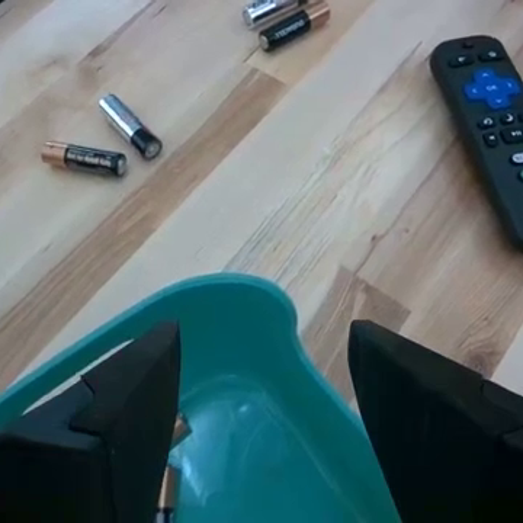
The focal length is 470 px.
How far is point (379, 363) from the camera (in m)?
0.085
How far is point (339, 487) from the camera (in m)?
0.195
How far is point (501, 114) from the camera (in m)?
0.247
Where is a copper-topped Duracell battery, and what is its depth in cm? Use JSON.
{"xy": [71, 157], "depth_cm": 27.0}
